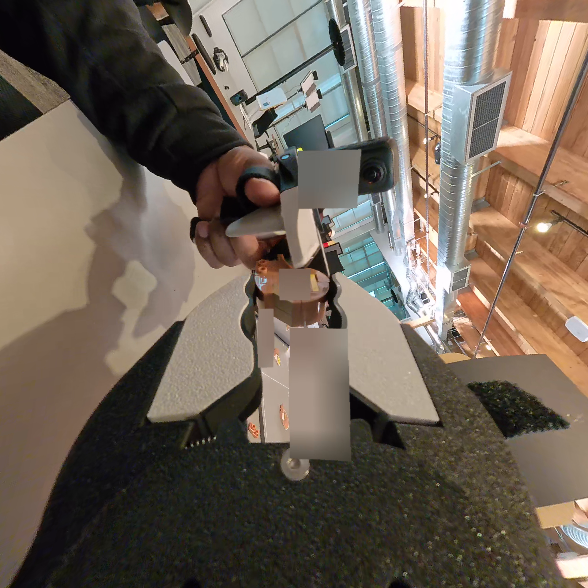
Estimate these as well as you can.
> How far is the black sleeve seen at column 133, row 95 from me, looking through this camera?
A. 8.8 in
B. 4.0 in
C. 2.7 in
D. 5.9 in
A
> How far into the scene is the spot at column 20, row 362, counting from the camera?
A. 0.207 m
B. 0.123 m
B
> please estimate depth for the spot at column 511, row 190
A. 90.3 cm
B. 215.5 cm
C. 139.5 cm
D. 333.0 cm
D
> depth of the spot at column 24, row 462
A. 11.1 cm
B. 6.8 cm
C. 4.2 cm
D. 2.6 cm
A
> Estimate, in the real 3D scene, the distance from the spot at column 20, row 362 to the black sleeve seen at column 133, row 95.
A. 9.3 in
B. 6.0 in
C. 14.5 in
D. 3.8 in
A
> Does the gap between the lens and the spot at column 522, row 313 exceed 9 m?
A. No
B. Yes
A
